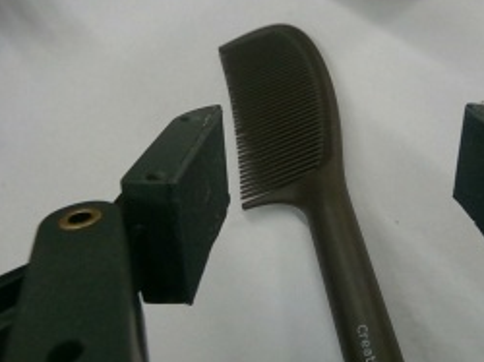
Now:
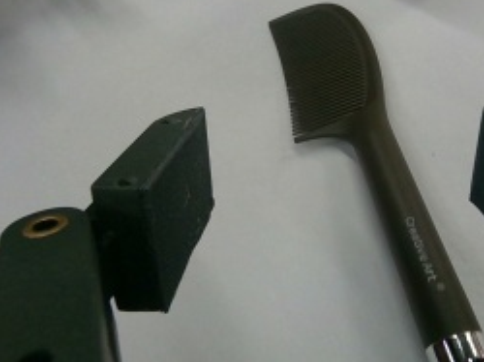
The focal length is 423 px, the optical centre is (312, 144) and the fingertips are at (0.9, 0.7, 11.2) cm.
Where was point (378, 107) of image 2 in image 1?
[334, 168]
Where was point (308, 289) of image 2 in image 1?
out of view
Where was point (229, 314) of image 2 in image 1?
out of view
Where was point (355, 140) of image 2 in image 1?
[307, 207]
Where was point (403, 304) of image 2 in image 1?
out of view
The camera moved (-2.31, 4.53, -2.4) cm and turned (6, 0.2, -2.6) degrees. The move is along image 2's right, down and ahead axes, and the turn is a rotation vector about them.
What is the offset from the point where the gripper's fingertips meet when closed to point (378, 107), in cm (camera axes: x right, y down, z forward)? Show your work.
Match in image 1: (334, 168)
Lens distortion: small
Without the rotation = (334, 168) rotated by (-6, -0.2, 2.6) degrees = (331, 214)
Disparity in y = 214 − 107 = 107 px
Pixels from centre = 214 − 144 = 70 px
Depth = (focal length × move down − pixels from centre × move ahead) / disparity = (423 × 4.53 − 70 × (-2.4)) / 107 = (1916.19 − (-168)) / 107 = 2084.19 / 107 = 19.5 cm
Right of the camera = (x − centre x) × depth / focal length = (378 − 312) × 19.5 / 423 = 3.0 cm
Down from the camera = (y − centre y) × depth / focal length = (107 − 144) × 19.5 / 423 = -1.7 cm
Offset = (right, down, depth) − fingertips = (3.0, -1.7, 19.5) − (0.9, 0.7, 11.2) = (2.1, -2.4, 8.3) cm
Between the fingers? no
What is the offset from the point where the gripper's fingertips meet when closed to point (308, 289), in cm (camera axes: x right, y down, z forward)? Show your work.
Match in image 1: out of view, so can't triangulate
Depth by eye ≈ 16.3 cm
Right of the camera = (x − centre x) × depth / focal length = (308 − 312) × 16.3 / 423 = -0.2 cm
Down from the camera = (y − centre y) × depth / focal length = (289 − 144) × 16.3 / 423 = 5.6 cm
Offset = (right, down, depth) − fingertips = (-0.2, 5.6, 16.3) − (0.9, 0.7, 11.2) = (-1.1, 4.9, 5.1) cm
Between the fingers? no
